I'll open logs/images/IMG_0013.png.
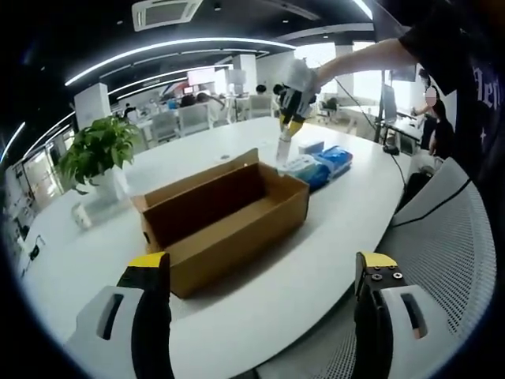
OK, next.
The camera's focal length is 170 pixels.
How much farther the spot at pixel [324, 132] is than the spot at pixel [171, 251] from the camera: 608 millimeters.
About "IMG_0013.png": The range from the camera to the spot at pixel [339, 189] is 430 millimeters.
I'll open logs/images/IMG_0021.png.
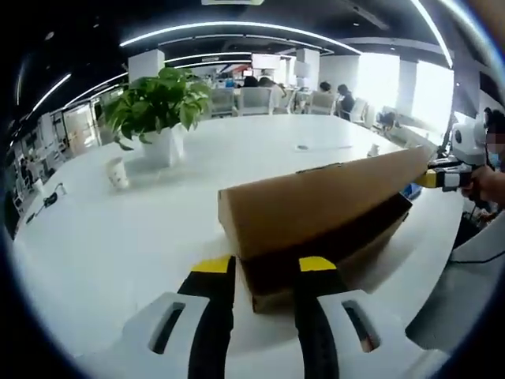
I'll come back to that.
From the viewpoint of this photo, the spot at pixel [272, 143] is 629 millimeters away.
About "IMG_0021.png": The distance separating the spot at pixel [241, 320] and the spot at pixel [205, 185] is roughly 315 millimeters.
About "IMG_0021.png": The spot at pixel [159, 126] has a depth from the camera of 371 millimeters.
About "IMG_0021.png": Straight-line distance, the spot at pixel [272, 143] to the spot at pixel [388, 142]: 750 millimeters.
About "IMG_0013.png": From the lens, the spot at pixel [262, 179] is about 408 millimeters away.
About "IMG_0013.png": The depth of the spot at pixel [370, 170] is 499 millimeters.
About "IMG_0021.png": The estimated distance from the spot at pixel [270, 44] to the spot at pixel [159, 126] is 6724 millimeters.
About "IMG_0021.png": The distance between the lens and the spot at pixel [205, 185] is 400 millimeters.
